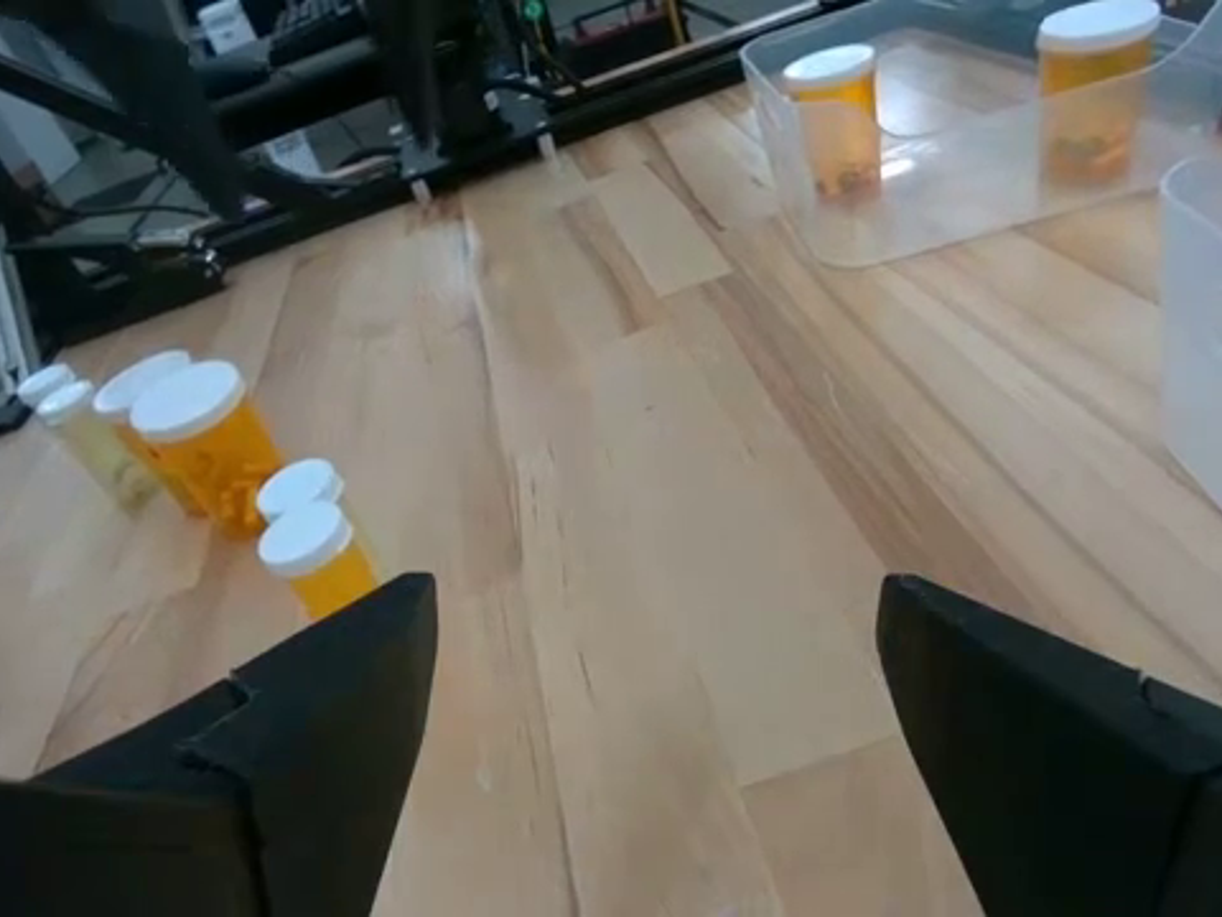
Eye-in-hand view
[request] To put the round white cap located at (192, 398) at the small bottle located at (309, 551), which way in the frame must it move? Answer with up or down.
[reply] down
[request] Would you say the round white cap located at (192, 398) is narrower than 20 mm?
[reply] No
